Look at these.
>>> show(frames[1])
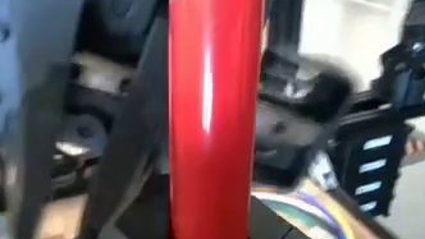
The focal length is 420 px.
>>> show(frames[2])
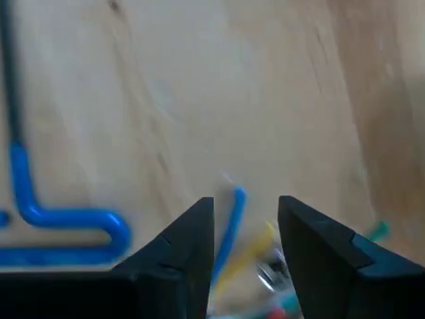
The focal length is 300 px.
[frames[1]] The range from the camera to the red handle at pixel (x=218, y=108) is 6.7 centimetres.
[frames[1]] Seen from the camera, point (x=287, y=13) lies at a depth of 53.5 centimetres.
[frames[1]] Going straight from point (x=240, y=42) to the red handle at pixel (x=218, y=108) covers 1.1 centimetres.
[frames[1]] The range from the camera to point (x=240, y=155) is 7.0 centimetres.
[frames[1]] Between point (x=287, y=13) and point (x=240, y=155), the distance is 49.2 centimetres.
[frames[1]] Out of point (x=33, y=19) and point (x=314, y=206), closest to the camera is point (x=33, y=19).
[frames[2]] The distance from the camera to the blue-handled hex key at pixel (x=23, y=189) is 14.5 centimetres.
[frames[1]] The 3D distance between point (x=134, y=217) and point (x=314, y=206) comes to 44.7 centimetres.
